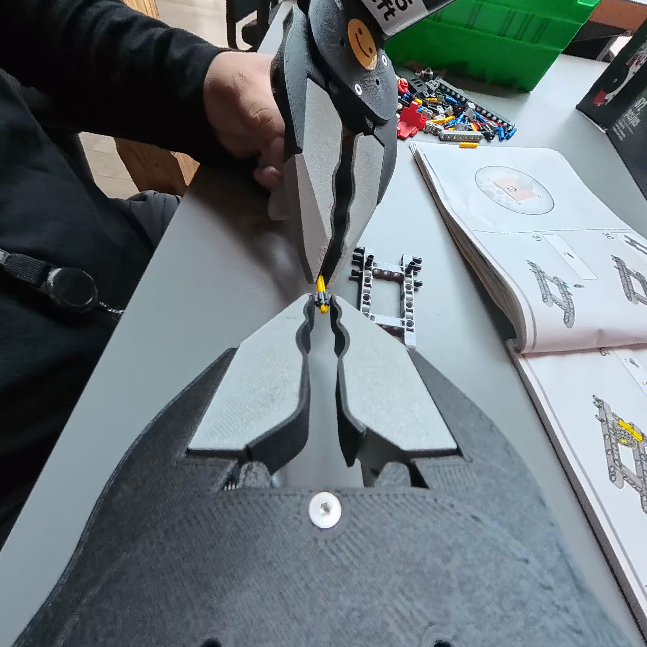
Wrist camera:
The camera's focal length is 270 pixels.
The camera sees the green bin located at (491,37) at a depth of 38.2cm.
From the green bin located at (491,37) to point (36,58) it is 52.8cm.
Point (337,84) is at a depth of 15.0cm.
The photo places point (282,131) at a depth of 17.1cm.
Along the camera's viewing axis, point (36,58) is 21.4cm out.
